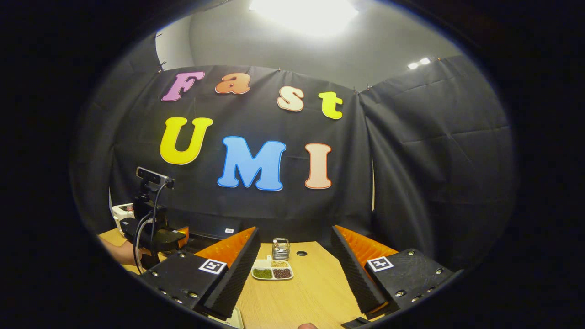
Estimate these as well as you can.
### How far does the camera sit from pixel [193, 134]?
around 66.1 centimeters

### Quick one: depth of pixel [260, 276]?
around 36.8 centimeters

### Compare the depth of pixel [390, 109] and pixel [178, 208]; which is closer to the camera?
pixel [178, 208]

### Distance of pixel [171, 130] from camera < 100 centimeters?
yes

